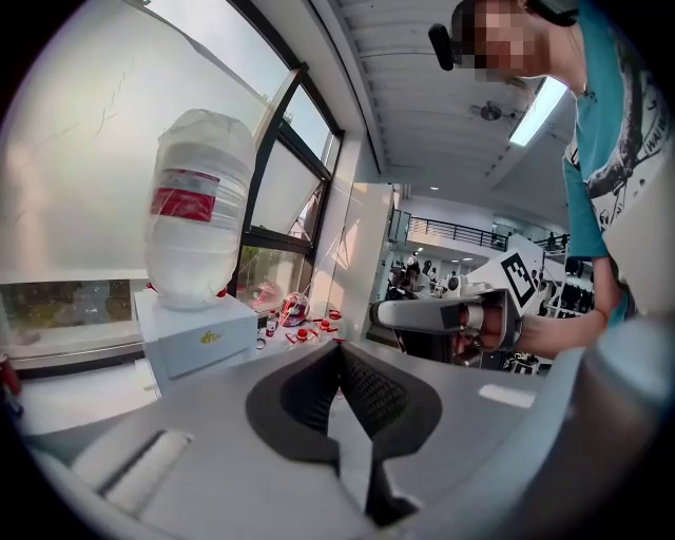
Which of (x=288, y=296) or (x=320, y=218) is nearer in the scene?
(x=288, y=296)

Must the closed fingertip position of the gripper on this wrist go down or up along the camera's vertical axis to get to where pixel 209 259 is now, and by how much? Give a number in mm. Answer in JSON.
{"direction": "up", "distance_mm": 71}

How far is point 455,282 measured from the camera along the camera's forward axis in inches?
7.13

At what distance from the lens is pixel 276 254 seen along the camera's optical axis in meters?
1.629

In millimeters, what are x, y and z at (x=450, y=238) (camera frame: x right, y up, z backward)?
(4183, 1105, -5240)

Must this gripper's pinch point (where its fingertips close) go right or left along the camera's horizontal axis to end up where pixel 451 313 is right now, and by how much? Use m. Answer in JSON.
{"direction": "right", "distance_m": 0.092}

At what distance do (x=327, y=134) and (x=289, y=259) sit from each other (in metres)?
1.569

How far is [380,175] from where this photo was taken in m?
2.651

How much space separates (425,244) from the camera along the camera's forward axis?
551.3cm

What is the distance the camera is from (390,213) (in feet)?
5.100

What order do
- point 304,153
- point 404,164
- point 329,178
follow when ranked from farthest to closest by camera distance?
point 404,164 > point 329,178 > point 304,153

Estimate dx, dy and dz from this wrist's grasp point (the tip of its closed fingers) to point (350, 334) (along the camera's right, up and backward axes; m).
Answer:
(0.103, -0.621, -1.423)

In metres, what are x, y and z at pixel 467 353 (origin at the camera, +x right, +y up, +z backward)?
(0.146, -0.098, -0.139)

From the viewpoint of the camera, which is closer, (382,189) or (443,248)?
(382,189)

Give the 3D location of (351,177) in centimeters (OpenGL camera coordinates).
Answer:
(12.9, 96.8, -156.5)

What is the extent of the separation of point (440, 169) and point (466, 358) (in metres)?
3.121

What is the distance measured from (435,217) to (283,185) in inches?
210.51

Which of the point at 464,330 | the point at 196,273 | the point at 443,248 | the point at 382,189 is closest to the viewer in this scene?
the point at 464,330

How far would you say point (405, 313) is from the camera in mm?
132

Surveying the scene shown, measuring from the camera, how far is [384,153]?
7.222 ft

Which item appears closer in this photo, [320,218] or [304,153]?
[304,153]

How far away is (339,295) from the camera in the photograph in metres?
1.579

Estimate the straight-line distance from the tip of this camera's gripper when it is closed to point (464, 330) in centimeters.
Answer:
11.8

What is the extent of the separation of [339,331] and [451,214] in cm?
573.1

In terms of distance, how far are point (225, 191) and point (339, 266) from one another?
1.328 meters

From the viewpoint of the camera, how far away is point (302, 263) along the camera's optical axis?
5.528 feet

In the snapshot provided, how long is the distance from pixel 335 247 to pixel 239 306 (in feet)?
4.091
